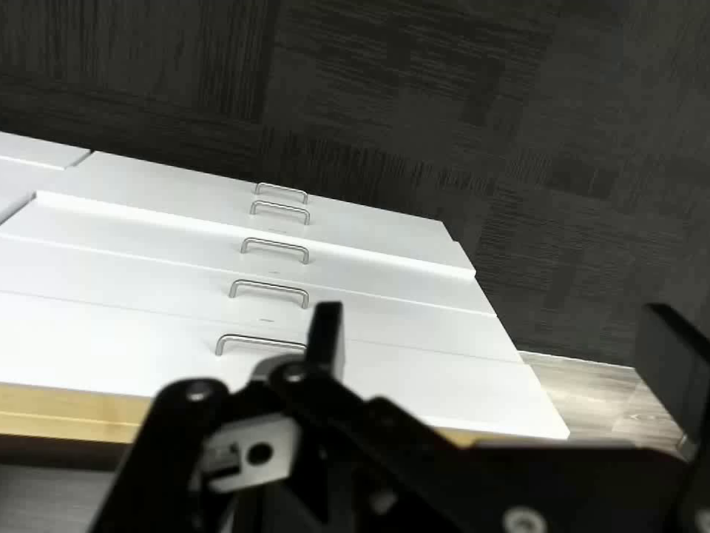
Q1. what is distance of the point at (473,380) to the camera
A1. approximately 729 mm

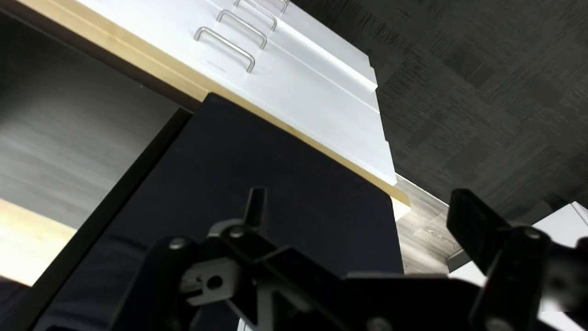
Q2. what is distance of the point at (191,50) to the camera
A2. approximately 551 mm

